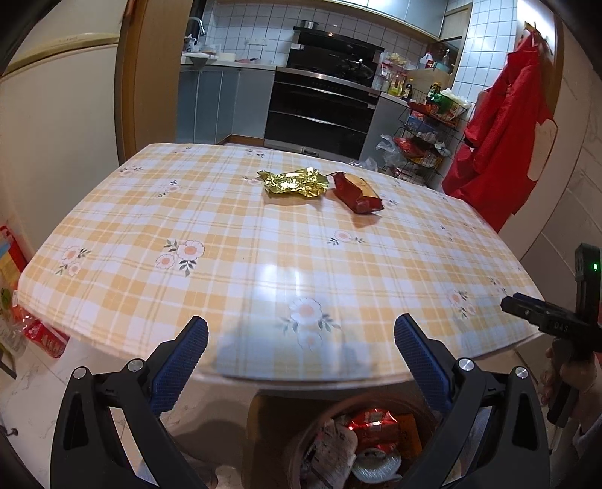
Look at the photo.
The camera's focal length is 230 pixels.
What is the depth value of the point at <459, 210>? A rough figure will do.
Approximately 646 millimetres.
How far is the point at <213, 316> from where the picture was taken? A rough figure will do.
Estimated at 228 millimetres.
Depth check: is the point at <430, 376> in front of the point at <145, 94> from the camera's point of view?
yep
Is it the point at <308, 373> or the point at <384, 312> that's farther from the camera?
The point at <384, 312> is the more distant one.
